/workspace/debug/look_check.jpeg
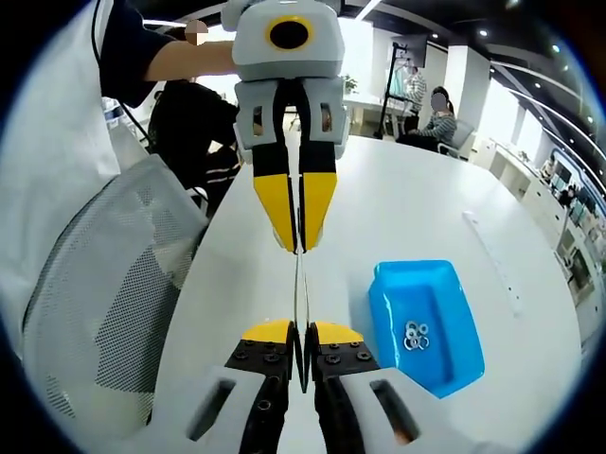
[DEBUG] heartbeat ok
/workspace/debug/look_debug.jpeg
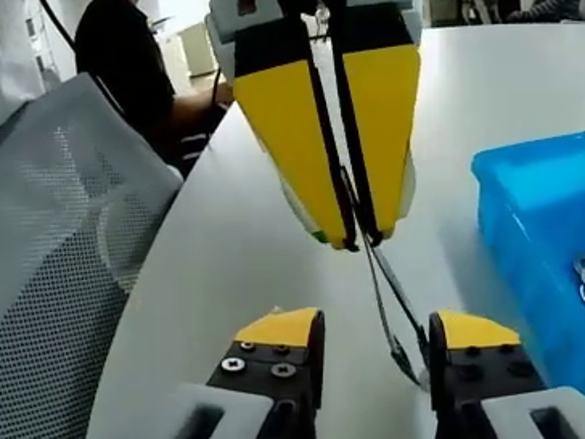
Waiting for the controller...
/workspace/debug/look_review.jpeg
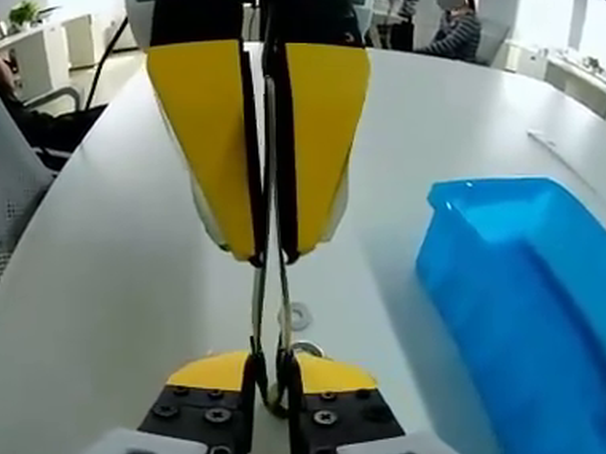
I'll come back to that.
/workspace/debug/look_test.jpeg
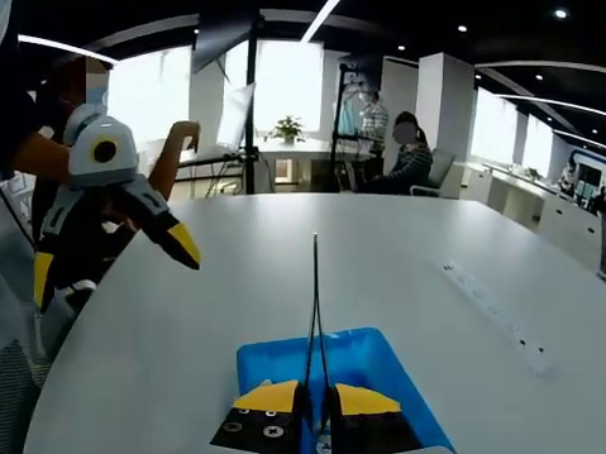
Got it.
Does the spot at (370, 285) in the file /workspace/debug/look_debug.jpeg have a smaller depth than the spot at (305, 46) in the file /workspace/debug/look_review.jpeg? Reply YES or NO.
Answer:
NO.
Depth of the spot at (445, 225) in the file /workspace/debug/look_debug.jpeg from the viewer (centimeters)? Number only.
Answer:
21.0
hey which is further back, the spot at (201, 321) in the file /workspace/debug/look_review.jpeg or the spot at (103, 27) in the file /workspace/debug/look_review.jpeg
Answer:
spot at (103, 27) in the file /workspace/debug/look_review.jpeg
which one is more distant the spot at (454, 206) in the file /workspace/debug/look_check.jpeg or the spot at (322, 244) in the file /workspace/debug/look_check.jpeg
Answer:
spot at (454, 206) in the file /workspace/debug/look_check.jpeg
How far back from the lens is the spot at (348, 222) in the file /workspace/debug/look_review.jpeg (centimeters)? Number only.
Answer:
21.8
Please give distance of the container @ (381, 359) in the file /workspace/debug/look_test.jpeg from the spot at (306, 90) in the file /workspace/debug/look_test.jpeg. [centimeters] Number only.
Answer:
447.1
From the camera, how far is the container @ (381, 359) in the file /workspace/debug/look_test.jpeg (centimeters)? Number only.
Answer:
19.5
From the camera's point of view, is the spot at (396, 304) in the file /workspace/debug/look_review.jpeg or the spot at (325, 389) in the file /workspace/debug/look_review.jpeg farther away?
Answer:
spot at (396, 304) in the file /workspace/debug/look_review.jpeg
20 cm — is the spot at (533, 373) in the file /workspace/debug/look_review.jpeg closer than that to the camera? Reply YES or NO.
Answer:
YES.
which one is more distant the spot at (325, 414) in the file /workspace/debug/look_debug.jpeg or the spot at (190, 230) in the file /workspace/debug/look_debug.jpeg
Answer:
spot at (190, 230) in the file /workspace/debug/look_debug.jpeg
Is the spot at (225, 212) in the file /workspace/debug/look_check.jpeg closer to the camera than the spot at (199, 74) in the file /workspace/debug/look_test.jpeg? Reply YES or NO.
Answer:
YES.
